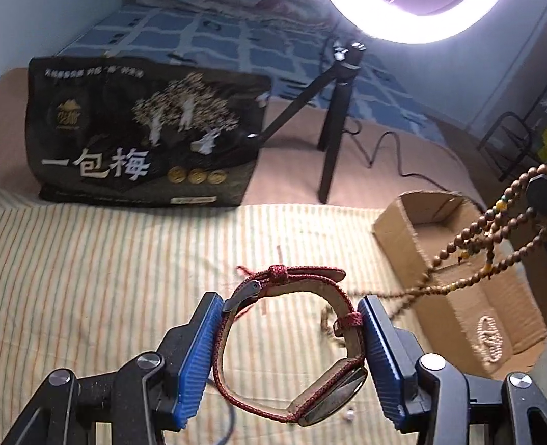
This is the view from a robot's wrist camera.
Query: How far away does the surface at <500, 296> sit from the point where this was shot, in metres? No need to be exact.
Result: 0.35 metres
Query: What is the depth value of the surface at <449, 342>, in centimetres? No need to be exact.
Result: 27 centimetres
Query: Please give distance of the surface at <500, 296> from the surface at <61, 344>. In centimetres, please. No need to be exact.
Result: 52 centimetres
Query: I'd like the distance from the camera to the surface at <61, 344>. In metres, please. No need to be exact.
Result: 0.20 metres
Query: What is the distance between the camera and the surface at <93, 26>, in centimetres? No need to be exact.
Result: 64 centimetres
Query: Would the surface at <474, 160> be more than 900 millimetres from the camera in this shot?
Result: yes
